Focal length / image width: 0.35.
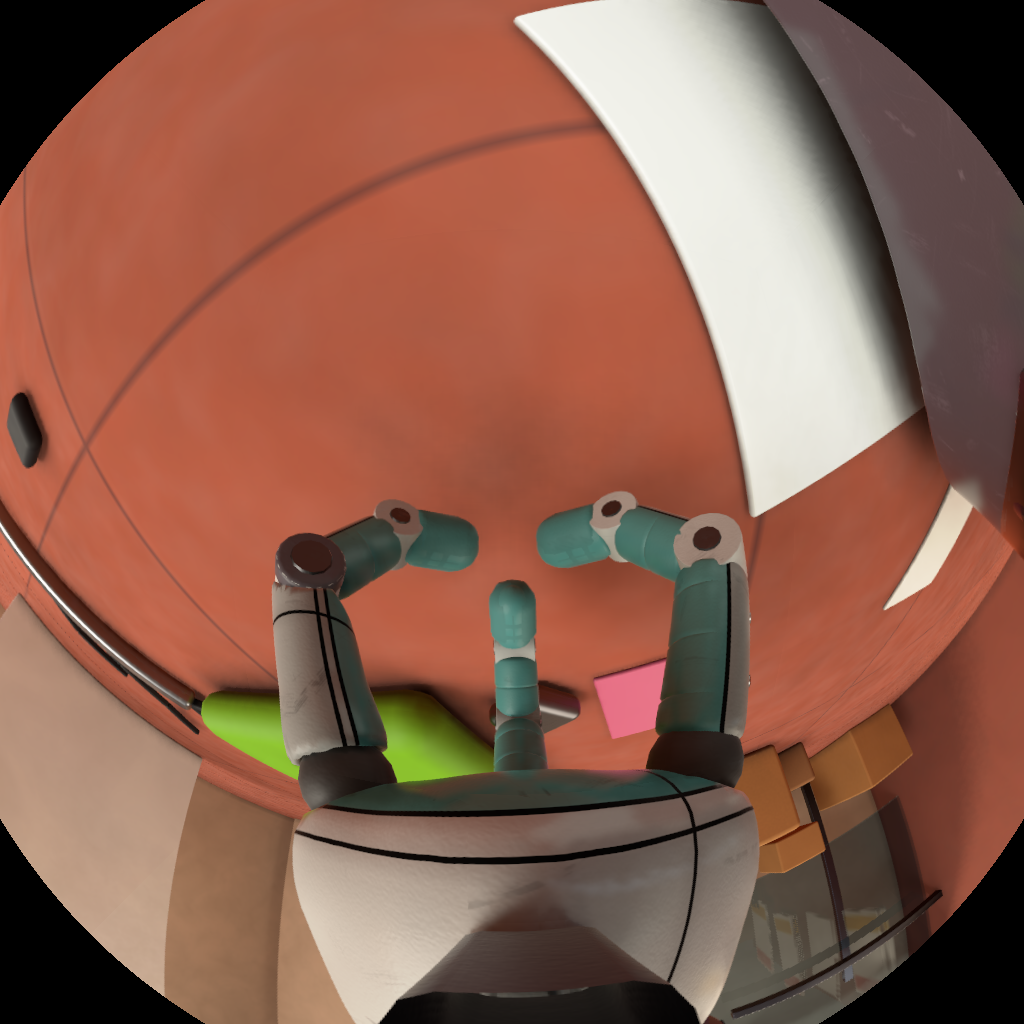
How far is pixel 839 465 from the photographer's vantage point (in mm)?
124

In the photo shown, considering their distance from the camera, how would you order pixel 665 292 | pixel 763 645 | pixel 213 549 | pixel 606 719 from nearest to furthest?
pixel 665 292, pixel 213 549, pixel 763 645, pixel 606 719

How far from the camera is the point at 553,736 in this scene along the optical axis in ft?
0.921

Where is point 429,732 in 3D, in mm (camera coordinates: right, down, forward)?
(-50, 134, 186)

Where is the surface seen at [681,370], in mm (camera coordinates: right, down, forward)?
(58, -49, 108)

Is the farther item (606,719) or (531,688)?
(606,719)

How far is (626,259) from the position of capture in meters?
0.087

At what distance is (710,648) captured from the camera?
49 millimetres

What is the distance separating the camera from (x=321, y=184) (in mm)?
66

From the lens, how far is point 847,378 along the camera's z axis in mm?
99

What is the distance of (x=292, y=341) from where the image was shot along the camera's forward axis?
0.096m

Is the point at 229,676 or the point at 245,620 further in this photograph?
the point at 229,676

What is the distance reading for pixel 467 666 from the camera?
0.662ft

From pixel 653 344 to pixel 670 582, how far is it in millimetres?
115

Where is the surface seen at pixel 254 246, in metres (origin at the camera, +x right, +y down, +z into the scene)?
(-0.085, -0.088, 0.074)

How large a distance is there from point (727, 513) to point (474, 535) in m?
0.117

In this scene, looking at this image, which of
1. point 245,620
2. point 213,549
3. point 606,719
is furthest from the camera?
point 606,719

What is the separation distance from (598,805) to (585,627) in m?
0.164

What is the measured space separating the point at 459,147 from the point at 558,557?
125 millimetres

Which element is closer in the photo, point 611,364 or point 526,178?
point 526,178

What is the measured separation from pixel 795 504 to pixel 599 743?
0.959ft

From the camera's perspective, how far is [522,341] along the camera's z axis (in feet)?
0.336

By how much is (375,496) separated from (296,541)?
7.0cm
